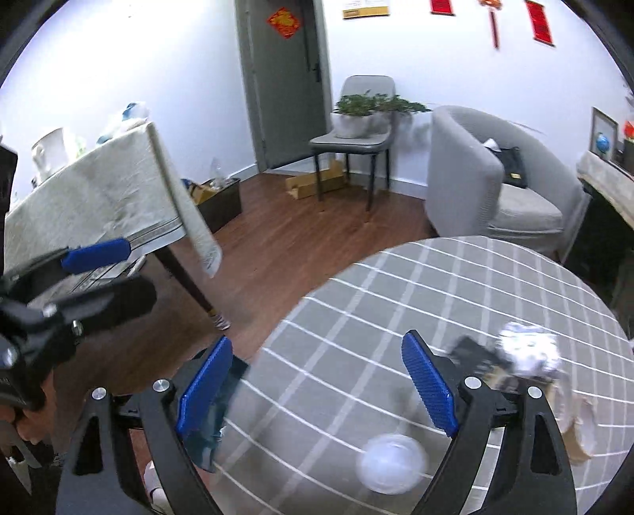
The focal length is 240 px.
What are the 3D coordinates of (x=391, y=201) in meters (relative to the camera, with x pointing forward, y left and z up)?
(1.497, -0.490, 0.424)

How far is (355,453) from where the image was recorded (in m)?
0.119

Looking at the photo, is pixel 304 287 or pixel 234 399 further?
pixel 304 287

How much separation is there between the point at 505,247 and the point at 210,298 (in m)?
1.025

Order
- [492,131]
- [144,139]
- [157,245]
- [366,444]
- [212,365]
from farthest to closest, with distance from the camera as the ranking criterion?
[492,131], [157,245], [144,139], [366,444], [212,365]

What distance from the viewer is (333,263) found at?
1078 mm

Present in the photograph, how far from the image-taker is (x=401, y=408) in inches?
5.47

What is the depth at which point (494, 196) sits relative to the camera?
2.012ft

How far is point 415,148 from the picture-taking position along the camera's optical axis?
134.0 centimetres

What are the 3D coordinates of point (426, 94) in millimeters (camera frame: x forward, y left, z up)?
(1066, -650, 1023)

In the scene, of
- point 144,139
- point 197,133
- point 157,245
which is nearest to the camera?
point 144,139

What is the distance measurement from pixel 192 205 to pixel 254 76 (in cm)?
198.3

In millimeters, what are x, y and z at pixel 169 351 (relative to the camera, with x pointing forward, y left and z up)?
(768, 560, -323)

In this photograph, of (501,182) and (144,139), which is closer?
(144,139)

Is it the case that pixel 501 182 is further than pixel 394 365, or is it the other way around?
pixel 501 182

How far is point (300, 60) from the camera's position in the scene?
5.954ft

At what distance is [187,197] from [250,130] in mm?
1876

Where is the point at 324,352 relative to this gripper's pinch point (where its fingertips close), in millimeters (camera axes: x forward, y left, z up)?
(52, -5, -30)

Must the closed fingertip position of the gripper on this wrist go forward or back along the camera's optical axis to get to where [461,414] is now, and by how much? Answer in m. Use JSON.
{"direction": "back", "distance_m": 0.072}

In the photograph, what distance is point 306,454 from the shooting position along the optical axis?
121 mm

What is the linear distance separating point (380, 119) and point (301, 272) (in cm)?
101.2

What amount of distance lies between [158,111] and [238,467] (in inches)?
76.78

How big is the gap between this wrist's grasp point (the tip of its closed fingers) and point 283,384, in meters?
0.064

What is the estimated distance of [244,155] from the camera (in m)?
2.043

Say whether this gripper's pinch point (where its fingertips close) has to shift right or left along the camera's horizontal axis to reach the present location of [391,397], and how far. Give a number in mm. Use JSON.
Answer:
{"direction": "right", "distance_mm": 51}

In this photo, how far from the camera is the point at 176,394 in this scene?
0.221 ft

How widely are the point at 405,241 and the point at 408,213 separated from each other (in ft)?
0.996
